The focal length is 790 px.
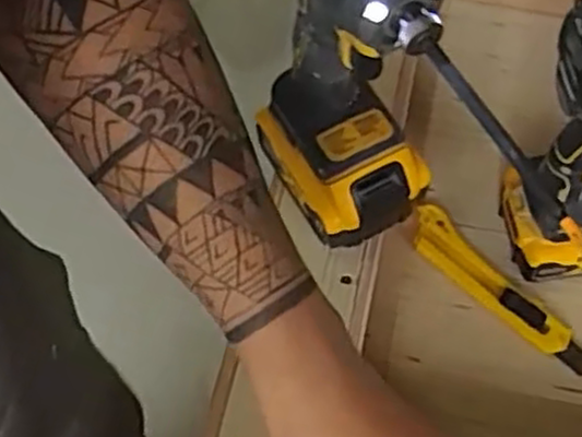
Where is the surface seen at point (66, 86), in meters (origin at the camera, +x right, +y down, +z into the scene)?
(-0.096, -0.057, 0.355)

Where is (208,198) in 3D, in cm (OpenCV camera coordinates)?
(-3.6, -0.9, 35.5)

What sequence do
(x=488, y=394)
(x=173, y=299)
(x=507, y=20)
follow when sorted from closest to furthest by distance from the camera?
(x=488, y=394) → (x=507, y=20) → (x=173, y=299)

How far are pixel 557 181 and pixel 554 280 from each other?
0.10 m

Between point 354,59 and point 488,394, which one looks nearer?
point 354,59

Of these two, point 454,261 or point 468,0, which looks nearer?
point 454,261

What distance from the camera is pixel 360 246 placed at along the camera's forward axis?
0.54m

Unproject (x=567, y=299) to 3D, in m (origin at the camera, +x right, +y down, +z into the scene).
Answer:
(0.205, 0.061, 0.571)

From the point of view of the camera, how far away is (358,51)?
404 millimetres

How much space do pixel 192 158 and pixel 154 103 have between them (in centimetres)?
2.9

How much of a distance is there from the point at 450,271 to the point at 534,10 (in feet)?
0.91

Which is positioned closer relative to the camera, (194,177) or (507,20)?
(194,177)

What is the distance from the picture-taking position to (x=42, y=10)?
347 mm

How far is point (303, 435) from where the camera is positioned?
0.36 meters

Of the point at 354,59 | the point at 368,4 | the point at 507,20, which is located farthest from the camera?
the point at 507,20

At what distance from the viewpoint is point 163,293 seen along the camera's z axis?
1401 millimetres

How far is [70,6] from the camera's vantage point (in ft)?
1.12

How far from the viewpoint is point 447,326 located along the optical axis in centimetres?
56.6

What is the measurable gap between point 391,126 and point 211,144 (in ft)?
0.57

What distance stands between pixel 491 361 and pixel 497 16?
328 millimetres

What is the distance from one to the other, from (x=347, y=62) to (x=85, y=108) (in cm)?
14.4

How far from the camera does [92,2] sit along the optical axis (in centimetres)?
33.9

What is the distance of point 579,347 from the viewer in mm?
550
